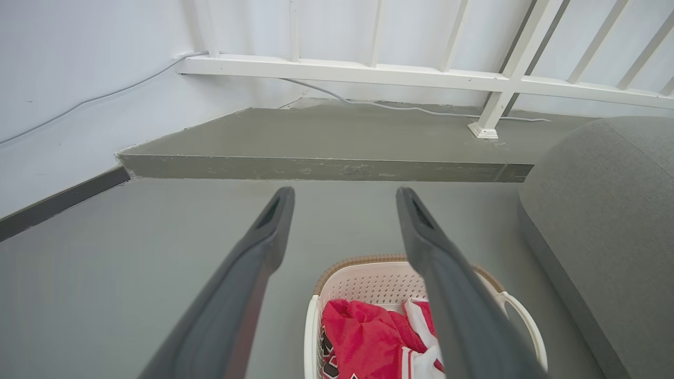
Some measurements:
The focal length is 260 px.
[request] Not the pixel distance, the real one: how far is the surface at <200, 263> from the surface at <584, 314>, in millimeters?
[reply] 692 millimeters
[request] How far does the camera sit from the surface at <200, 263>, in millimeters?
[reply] 499 millimeters
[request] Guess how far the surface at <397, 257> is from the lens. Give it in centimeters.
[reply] 38.7 centimeters
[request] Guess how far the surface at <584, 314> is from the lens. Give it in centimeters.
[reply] 40.4 centimeters
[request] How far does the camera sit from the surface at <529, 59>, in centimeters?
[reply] 64.1 centimeters
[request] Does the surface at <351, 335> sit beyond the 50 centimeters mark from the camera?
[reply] No
